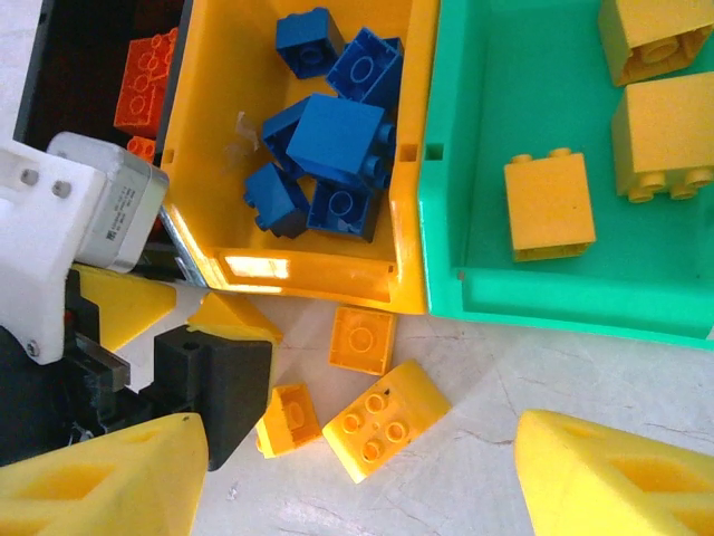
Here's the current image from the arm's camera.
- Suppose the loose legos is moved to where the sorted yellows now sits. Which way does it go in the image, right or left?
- Right
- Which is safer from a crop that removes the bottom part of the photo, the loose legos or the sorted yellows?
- The sorted yellows
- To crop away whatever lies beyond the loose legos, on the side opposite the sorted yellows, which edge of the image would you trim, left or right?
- Left
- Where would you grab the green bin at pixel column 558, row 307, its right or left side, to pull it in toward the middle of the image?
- Left
